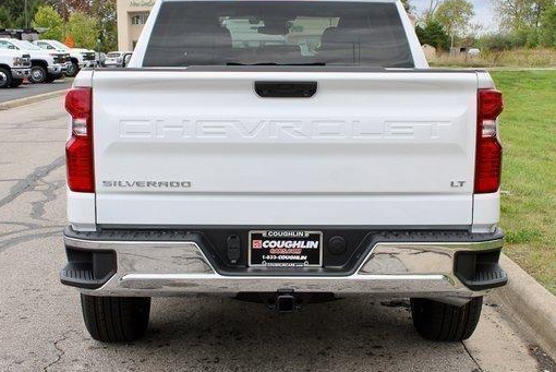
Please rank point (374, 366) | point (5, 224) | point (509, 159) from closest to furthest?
point (374, 366), point (5, 224), point (509, 159)

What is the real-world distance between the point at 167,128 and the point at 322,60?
1768 mm

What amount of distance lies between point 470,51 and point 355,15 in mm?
46916

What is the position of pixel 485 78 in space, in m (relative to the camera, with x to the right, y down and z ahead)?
(0.96, -0.50, 3.47)

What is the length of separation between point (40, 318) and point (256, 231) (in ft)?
6.57

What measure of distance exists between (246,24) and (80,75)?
1.69m

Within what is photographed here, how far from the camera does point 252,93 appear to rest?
345cm

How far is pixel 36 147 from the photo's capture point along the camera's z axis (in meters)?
12.6

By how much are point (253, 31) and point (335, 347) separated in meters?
2.09

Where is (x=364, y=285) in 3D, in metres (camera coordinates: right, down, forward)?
(0.41, 0.46, 3.51)

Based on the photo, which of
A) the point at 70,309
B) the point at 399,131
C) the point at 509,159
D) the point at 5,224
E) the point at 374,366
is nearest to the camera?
the point at 399,131

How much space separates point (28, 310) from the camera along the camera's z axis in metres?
4.92

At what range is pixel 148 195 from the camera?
11.4ft

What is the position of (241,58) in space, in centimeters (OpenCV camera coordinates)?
(-24, -83, 485)

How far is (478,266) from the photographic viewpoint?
11.9 feet

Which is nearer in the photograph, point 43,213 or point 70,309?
point 70,309

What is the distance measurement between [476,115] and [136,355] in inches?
89.0

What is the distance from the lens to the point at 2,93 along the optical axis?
25945mm

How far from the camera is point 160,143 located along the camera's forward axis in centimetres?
343

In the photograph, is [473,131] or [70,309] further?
[70,309]

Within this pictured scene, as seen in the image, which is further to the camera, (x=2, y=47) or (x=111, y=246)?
(x=2, y=47)

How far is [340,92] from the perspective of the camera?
11.4ft

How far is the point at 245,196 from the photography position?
3.49 m
